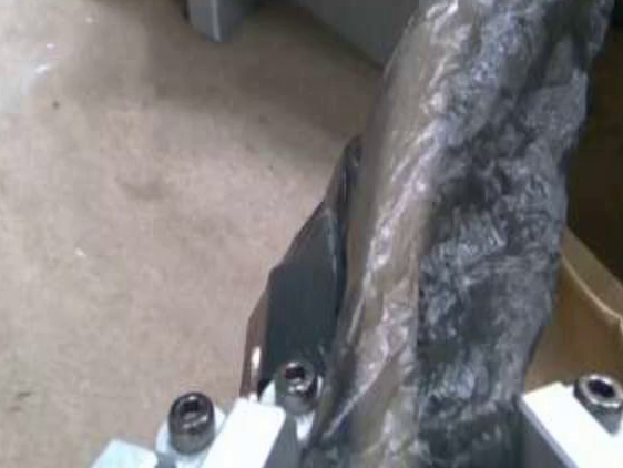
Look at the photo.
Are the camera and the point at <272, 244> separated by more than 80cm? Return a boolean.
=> false
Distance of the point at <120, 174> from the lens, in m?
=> 0.57
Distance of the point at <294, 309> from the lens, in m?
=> 0.12
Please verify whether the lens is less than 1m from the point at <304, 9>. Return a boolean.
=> true
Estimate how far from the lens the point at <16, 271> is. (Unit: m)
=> 0.50
